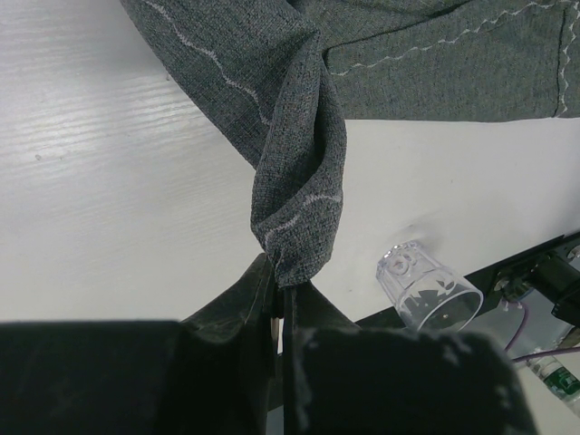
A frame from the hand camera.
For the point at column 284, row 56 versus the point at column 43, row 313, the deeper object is the point at column 43, row 313.
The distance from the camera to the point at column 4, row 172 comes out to 20.9 cm.
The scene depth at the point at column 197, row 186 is 26.4 cm.
